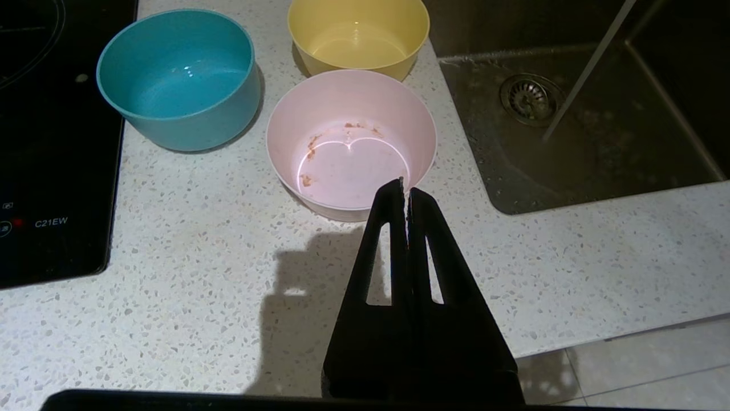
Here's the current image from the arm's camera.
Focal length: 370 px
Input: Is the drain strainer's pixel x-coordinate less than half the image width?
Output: No.
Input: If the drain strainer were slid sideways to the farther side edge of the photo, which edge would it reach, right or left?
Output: Left.
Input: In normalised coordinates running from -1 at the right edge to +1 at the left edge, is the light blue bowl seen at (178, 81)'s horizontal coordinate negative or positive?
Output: Positive.
